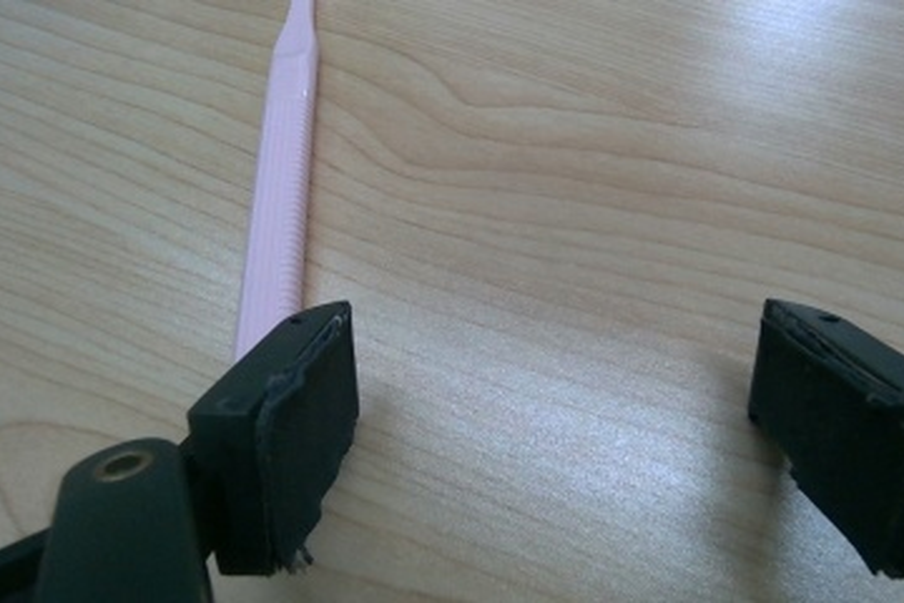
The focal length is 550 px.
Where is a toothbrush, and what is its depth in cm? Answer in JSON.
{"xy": [272, 287], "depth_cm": 12.0}
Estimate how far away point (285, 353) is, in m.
0.07
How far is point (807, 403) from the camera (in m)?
0.08
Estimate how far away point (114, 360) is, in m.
0.12
